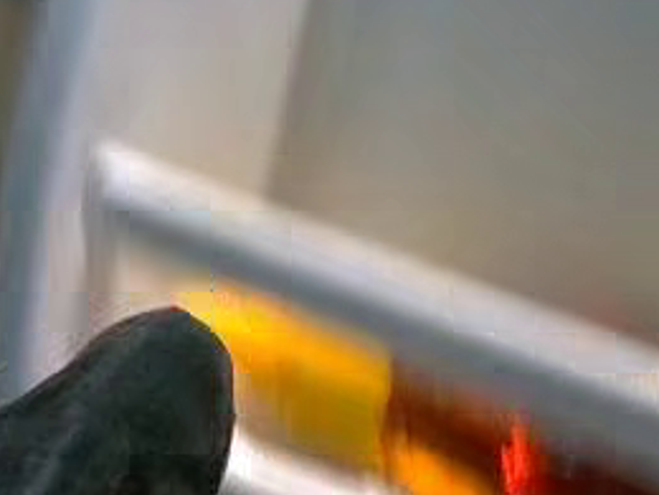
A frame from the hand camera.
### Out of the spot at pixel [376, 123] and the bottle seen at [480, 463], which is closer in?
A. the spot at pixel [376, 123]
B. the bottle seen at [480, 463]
B. the bottle seen at [480, 463]

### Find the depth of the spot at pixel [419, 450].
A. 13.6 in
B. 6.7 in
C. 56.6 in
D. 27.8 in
B. 6.7 in

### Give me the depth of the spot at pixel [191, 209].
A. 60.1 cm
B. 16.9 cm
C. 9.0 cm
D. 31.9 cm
B. 16.9 cm

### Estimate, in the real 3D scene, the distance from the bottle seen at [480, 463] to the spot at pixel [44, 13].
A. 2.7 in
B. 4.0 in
B. 4.0 in

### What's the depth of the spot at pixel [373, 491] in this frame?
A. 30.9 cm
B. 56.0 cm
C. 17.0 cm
C. 17.0 cm

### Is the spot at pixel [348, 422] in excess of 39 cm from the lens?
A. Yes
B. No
B. No

